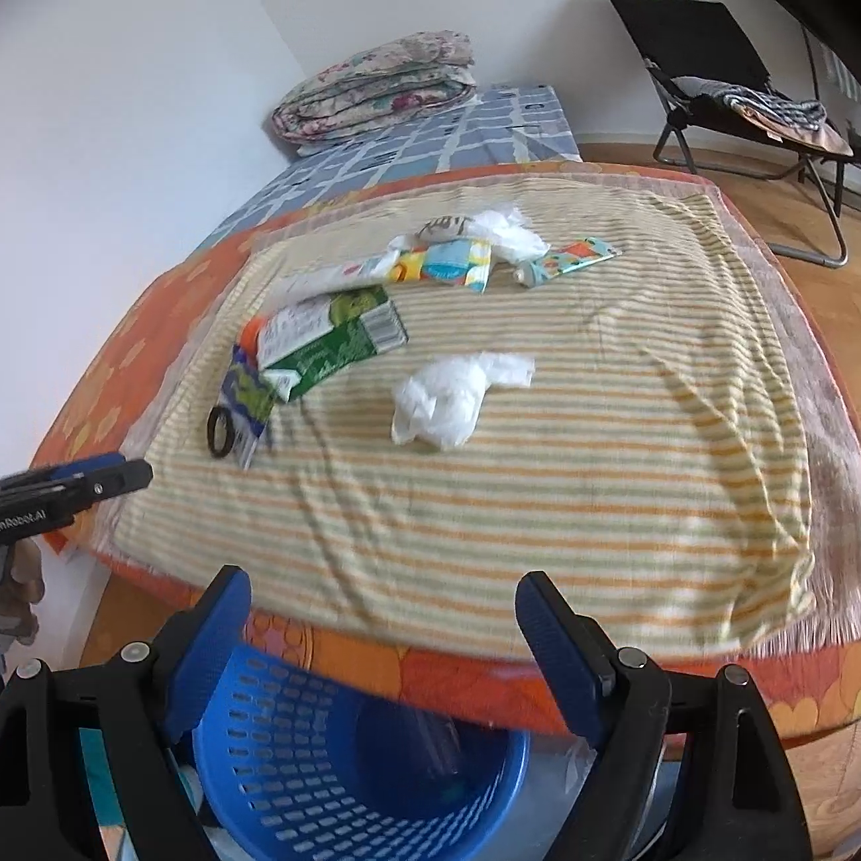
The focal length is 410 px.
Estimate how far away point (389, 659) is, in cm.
19.1
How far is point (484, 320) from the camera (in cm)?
28.1
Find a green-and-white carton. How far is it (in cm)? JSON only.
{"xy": [330, 338], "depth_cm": 27.7}
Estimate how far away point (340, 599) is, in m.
0.21
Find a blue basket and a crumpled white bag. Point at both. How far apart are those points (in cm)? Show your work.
Blue basket: pixel (310, 762), depth: about 34.0 cm
Crumpled white bag: pixel (446, 401), depth: about 21.5 cm
Offset across the image: about 36.7 cm
Depth offset = 34.0 - 21.5 = 12.5 cm
Total distance = sqrt(offset across the image^2 + depth offset^2) = sqrt(36.7^2 + 12.5^2) = 38.8 cm
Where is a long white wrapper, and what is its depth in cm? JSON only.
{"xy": [377, 270], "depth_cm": 26.2}
